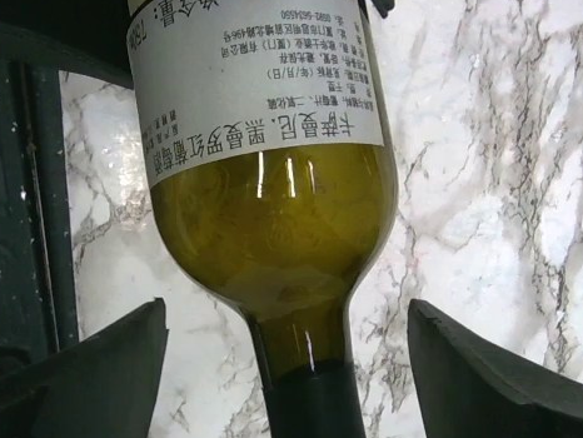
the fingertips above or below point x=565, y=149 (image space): below
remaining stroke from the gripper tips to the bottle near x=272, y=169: 1 cm
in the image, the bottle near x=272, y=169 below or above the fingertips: above
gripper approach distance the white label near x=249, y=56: 3 cm
